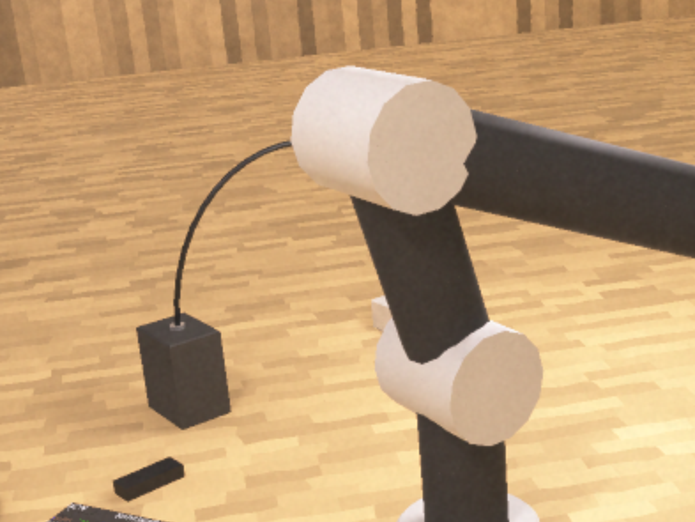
Looking through the camera, the block at 149,478 is about 1.31 metres away.
The estimated distance from the spot at pixel 561,119 to the block at 149,478 is 1.83 metres.
Along the camera's viewing axis, the spot at pixel 561,119 is 2.89 metres out.
Relative to the camera, the spot at pixel 200,213 sits at a depth of 1.39 metres.
The spot at pixel 681,234 and the spot at pixel 200,213 sit about 0.59 metres from each other.
Measured from the camera, the farther of the spot at pixel 451,262 and the spot at pixel 66,430 is the spot at pixel 66,430.
The photo places the spot at pixel 524,482 at a depth of 1.26 metres.
